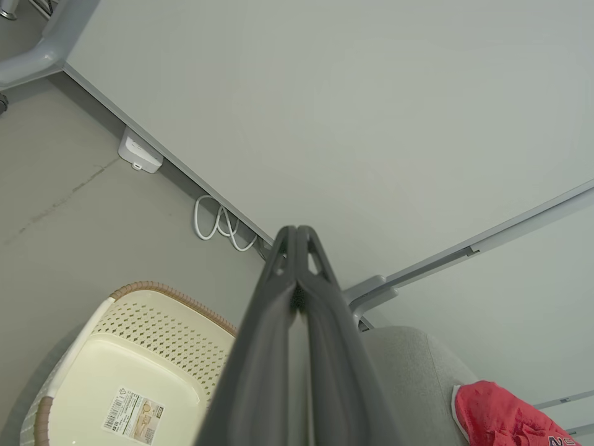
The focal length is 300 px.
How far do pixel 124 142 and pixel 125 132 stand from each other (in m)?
0.038

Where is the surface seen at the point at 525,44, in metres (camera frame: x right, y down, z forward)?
(0.413, -0.324, 0.509)

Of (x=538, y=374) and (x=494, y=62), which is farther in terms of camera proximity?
(x=538, y=374)

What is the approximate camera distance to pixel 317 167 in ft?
2.302

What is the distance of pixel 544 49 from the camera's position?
1.674 ft

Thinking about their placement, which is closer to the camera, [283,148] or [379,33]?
[379,33]

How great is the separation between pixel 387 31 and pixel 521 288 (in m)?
0.846

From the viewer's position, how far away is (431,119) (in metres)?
0.609

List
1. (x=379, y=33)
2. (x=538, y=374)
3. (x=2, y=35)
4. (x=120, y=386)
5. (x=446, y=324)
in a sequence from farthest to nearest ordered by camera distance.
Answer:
1. (x=538, y=374)
2. (x=446, y=324)
3. (x=2, y=35)
4. (x=379, y=33)
5. (x=120, y=386)

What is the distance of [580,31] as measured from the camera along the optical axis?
1.595 ft

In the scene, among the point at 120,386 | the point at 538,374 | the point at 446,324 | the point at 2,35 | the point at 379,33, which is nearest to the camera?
the point at 120,386

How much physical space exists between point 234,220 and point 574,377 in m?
1.507

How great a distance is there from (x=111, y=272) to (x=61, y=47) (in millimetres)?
449

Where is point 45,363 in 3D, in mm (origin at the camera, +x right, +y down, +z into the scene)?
(-349, 195, 413)

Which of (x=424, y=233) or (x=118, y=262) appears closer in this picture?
(x=118, y=262)

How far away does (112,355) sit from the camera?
18.53 inches

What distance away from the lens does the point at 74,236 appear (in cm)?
52.8

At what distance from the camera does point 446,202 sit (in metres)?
0.735

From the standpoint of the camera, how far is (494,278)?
2.897 feet

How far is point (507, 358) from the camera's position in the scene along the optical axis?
1.134 meters

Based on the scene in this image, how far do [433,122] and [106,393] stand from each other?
2.451ft

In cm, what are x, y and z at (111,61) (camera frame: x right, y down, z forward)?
(-37.0, -32.3, 58.5)

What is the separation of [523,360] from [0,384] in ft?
4.914
